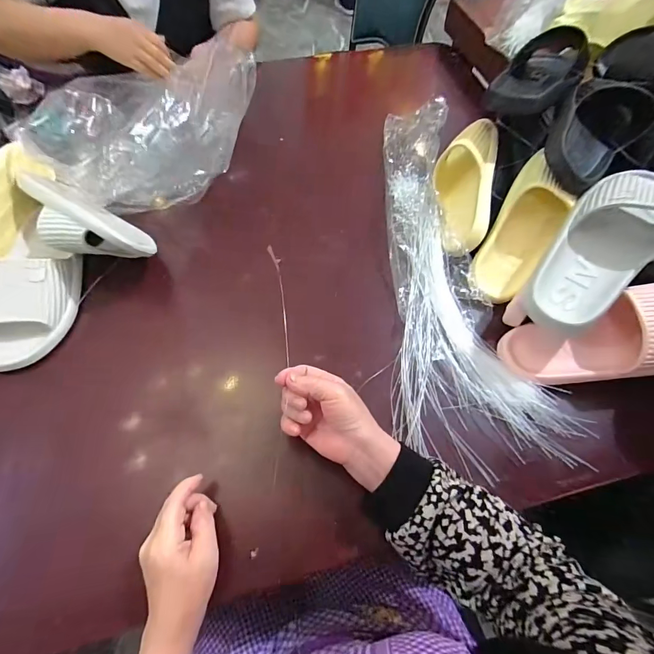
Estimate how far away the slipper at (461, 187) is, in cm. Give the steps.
Opposite edges: (471, 123), (457, 256)
True span across the view ≈ 21.2 cm
Span in pixels = √((471 - 457)² + (256 - 123)²) = 134 px
Focal length ≈ 370 px
Distance = focal length × true span / span in pixels = 370 × 21.2 / 134 = 58.5 cm
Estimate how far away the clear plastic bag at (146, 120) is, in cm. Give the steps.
Opposite edges: (11, 136), (255, 63)
True span across the view ≈ 44.0 cm
Span in pixels = √((255 - 11)² + (136 - 63)²) = 255 px
Distance = focal length × true span / span in pixels = 370 × 44.0 / 255 = 63.8 cm
